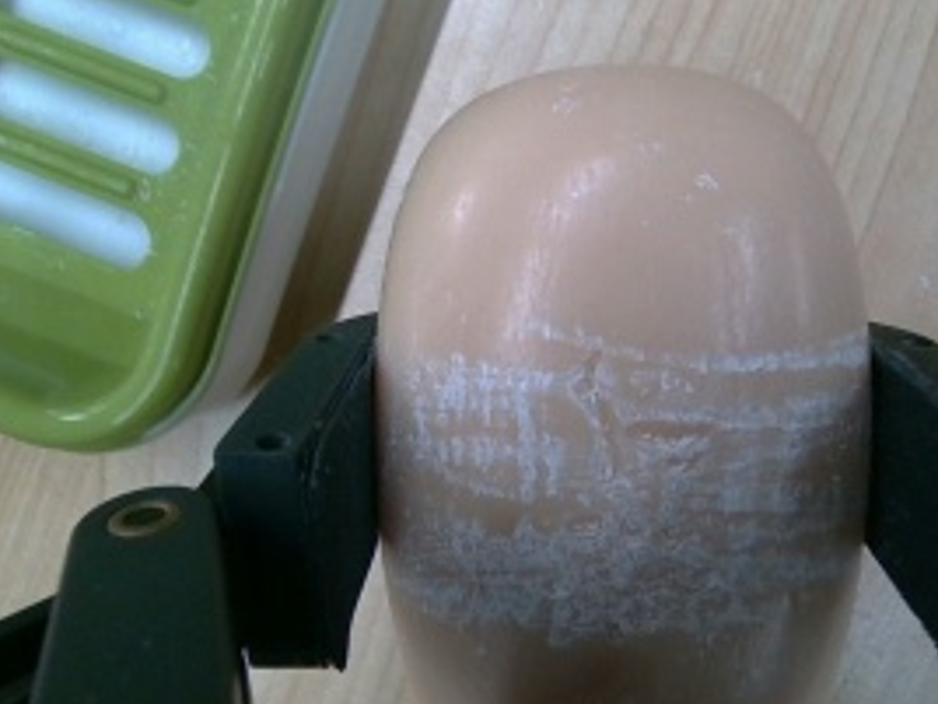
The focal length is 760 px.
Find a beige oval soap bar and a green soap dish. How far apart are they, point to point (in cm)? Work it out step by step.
Beige oval soap bar: pixel (624, 352), depth: about 6.5 cm
Green soap dish: pixel (75, 99), depth: about 13.1 cm
Difference in the image plane: about 9.8 cm
Depth difference = 13.1 - 6.5 = 6.6 cm
Total distance = sqrt(difference in the image plane^2 + depth difference^2) = sqrt(9.8^2 + 6.6^2) = 11.8 cm
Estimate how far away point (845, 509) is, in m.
0.074
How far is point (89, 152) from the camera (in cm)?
13.1
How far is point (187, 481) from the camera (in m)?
0.151
